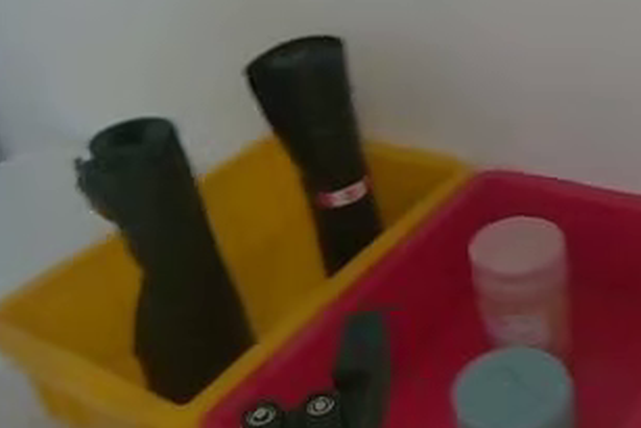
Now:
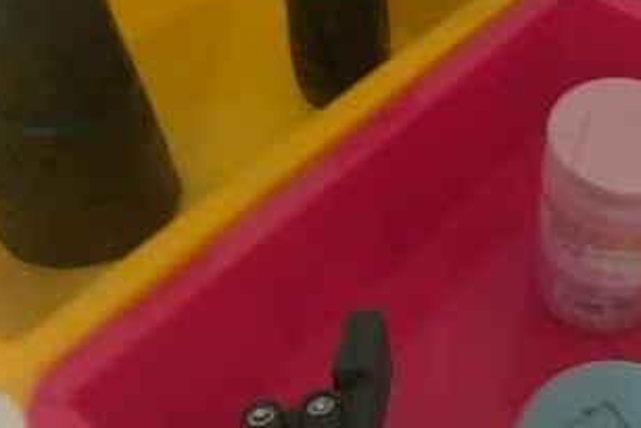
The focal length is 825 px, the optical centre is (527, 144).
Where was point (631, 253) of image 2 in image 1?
[533, 315]
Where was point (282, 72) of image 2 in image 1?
[316, 274]
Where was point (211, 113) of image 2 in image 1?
[272, 307]
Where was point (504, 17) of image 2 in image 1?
[446, 203]
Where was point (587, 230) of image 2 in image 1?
[502, 305]
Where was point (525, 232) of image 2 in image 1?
[483, 337]
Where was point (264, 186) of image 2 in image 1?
[310, 312]
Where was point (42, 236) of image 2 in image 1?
[178, 385]
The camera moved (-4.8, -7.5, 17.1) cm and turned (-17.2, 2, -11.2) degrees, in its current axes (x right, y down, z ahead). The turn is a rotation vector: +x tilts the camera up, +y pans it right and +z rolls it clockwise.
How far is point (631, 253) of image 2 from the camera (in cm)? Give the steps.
Same point in image 1: (533, 315)
Lens distortion: small
Corrected for the turn = (533, 315) rotated by (17.2, -2, 11.2) degrees = (496, 61)
Shift in y = 61 - 253 = -192 px
Pixels from centre = 61 - 144 = -83 px
Depth = (focal length * move down - pixels from centre * move ahead) / shift = (825 * (-7.5) - (-83) * 17.1) / (-192) = (-6187.5 - (-1419.3)) / (-192) = -4768.2 / (-192) = 24.8 cm
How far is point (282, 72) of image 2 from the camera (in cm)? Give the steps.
Same point in image 1: (316, 274)
Lens distortion: small
Corrected for the turn = (316, 274) rotated by (17.2, -2, 11.2) degrees = (287, -21)
Shift in y = -21 - 72 = -93 px
Pixels from centre = -21 - 144 = -165 px
Depth = (focal length * move down - pixels from centre * move ahead) / shift = (825 * (-7.5) - (-165) * 17.1) / (-93) = (-6187.5 - (-2821.5)) / (-93) = -3366 / (-93) = 36.2 cm
